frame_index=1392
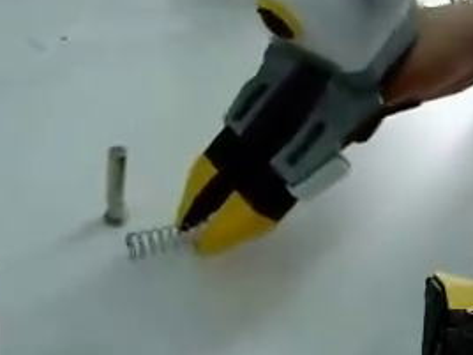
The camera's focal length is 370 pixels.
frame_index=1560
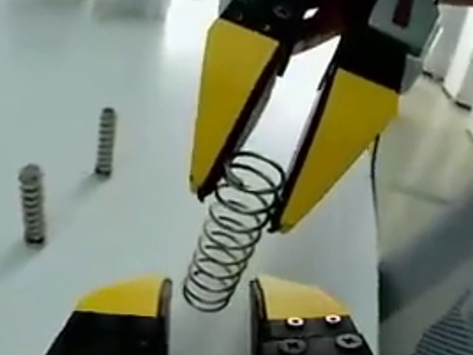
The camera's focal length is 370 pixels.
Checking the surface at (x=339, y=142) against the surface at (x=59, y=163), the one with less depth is the surface at (x=339, y=142).
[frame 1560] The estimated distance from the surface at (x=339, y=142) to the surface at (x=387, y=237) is 198 centimeters.
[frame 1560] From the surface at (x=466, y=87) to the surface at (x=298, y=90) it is 472 centimeters.
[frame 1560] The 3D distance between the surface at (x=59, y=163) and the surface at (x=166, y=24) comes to 59 centimeters.
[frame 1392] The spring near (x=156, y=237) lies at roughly 24 centimeters from the camera.
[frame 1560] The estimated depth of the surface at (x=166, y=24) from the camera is 77 centimeters.
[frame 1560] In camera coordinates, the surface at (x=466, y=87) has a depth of 415 centimeters.
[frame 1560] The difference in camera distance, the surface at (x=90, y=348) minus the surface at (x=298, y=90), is -51 centimeters.
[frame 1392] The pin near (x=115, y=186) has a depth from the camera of 22 centimeters.
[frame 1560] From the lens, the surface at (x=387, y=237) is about 188 centimeters away.
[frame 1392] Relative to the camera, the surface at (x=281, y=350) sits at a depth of 19 centimeters.
